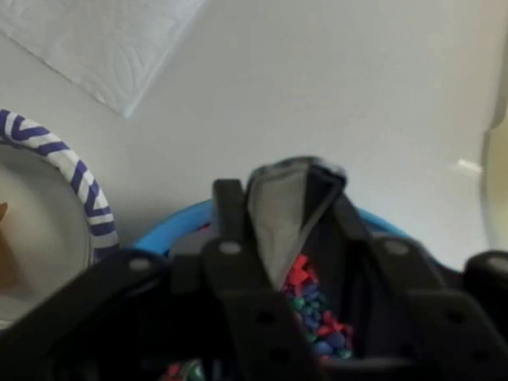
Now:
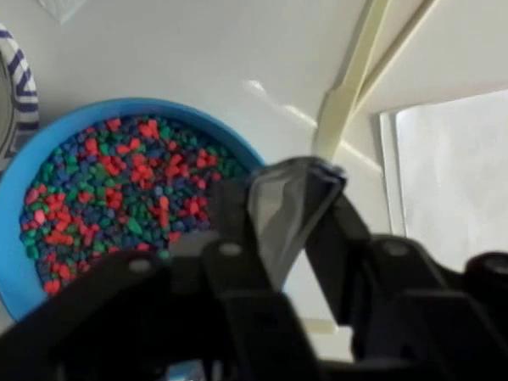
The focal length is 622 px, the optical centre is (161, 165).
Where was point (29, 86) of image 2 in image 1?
[99, 203]
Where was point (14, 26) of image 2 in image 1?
[72, 135]
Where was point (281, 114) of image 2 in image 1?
[429, 171]
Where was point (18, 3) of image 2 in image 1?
[76, 106]
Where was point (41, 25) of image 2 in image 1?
[105, 126]
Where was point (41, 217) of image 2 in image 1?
hidden
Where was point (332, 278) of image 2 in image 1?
on the gripper
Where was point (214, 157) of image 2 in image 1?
hidden
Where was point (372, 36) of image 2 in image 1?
out of view
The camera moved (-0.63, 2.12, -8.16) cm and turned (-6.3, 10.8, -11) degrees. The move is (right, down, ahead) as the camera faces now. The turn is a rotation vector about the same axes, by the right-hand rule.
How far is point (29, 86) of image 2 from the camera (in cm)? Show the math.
Match in image 1: (99, 203)
Lens distortion: small
With the camera's turn undone = (99, 203) rotated by (6.3, -10.8, 11) degrees = (-22, 110)
Disparity in x = -22 - 29 = -51 px
Pixels from centre = -22 - 161 = -183 px
Depth = (focal length * move right - pixels from centre * move ahead) / disparity = (622 * (-0.63) - (-183) * (-8.16)) / (-51) = (-391.86 - 1493.28) / (-51) = -1885.14 / (-51) = 37.0 cm
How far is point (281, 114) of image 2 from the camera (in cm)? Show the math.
Match in image 1: (429, 171)
Lens distortion: small
With the camera's turn undone = (429, 171) rotated by (6.3, -10.8, 11) degrees = (300, 142)
Disparity in y = 142 - 114 = 28 px
Pixels from centre = 142 - 165 = -23 px
Depth = (focal length * move down - pixels from centre * move ahead) / disparity = (622 * 2.12 - (-23) * (-8.16)) / 28 = (1318.64 - 187.68) / 28 = 1130.96 / 28 = 40.4 cm
